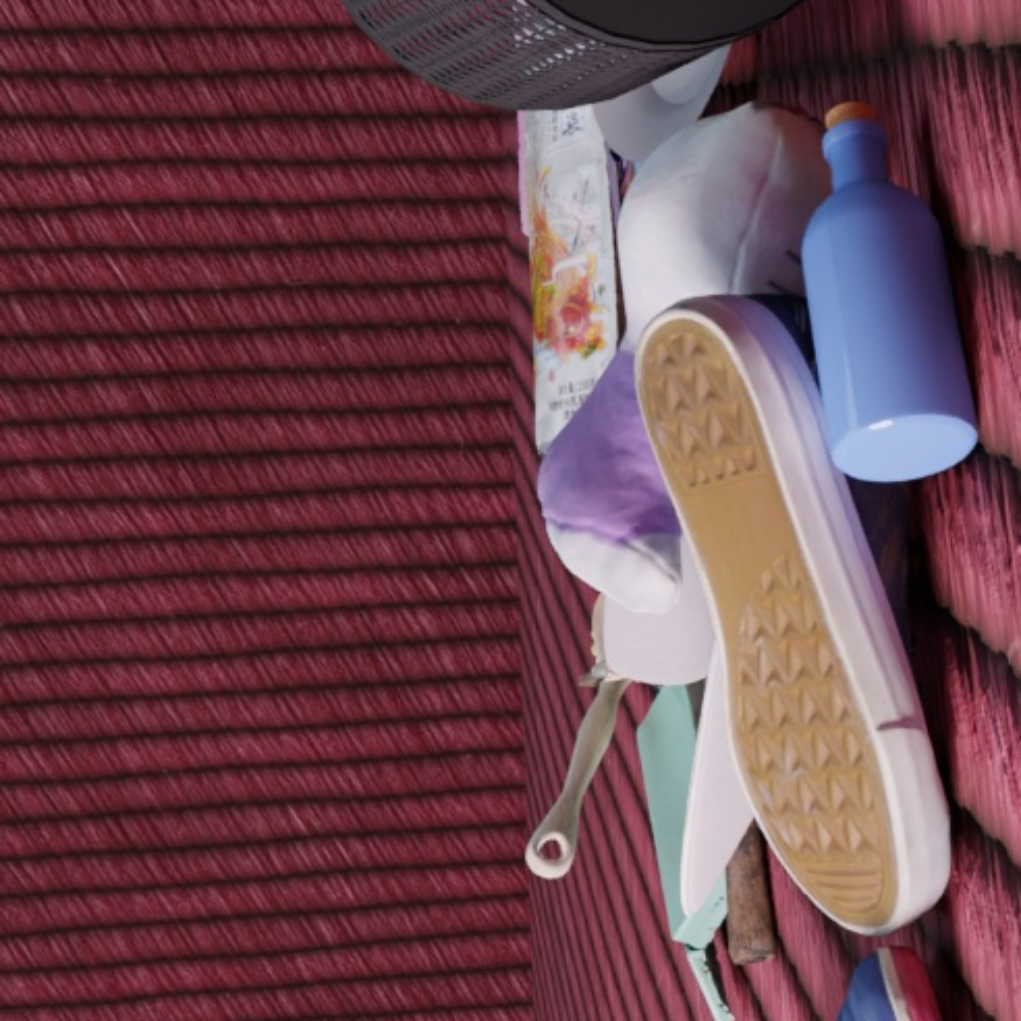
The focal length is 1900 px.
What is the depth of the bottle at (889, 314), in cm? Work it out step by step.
Opposite edges: (841, 103), (915, 481)
Real span parallel to the image plane ≈ 12.8 cm
Span in the image = √((915 − 841)² + (481 − 103)²) = 385 px
Distance = focal length × real span ÷ span in the image = 1900 × 12.8 ÷ 385 = 63.2 cm
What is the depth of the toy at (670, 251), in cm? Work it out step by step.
Opposite edges: (754, 105), (603, 595)
Real span parallel to the image plane ≈ 20.3 cm
Span in the image = √((754 − 603)² + (595 − 105)²) = 513 px
Distance = focal length × real span ÷ span in the image = 1900 × 20.3 ÷ 513 = 75.2 cm
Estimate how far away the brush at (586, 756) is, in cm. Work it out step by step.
Opposite edges: (606, 601), (530, 872)
Real span parallel to the image plane ≈ 17.6 cm
Span in the image = √((606 − 530)² + (872 − 601)²) = 281 px
Distance = focal length × real span ÷ span in the image = 1900 × 17.6 ÷ 281 = 119.0 cm
